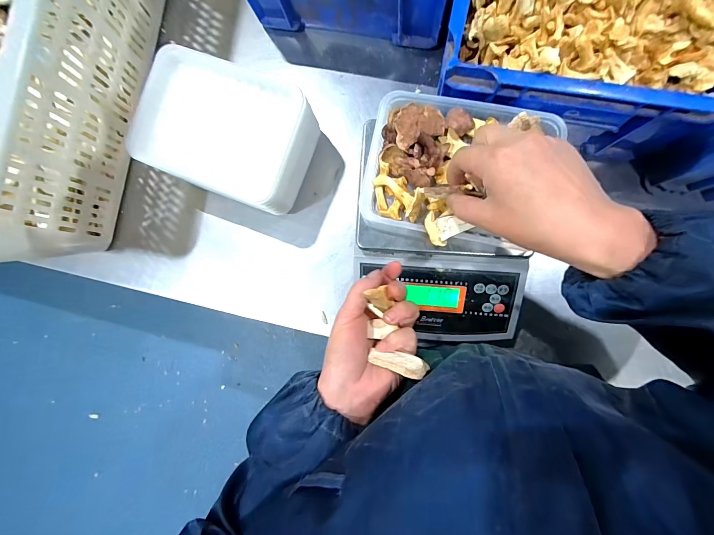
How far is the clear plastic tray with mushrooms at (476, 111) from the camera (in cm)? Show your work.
Edges: (377, 111), (566, 138)
Real span ≈ 18.4 cm
Apparent span = √((566 - 377)² + (138 - 111)²) = 191 px
Focal length ≈ 330 px
Distance from the camera = focal length · real span / apparent span = 330 · 18.4 / 191 = 31.8 cm
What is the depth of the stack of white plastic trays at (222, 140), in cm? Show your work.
Edges: (140, 95), (312, 158)
Real span ≈ 22.2 cm
Apparent span = √((312 - 140)² + (158 - 95)²) = 183 px
Distance from the camera = focal length · real span / apparent span = 330 · 22.2 / 183 = 40.0 cm
